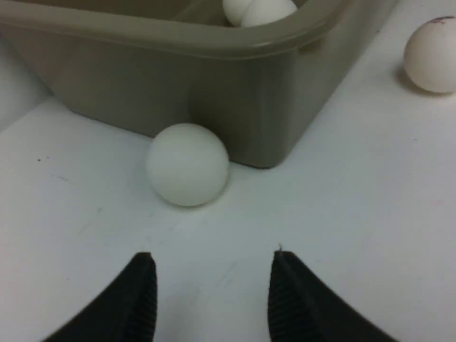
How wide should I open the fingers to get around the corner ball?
3.8 centimeters
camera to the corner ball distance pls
19.1 centimeters
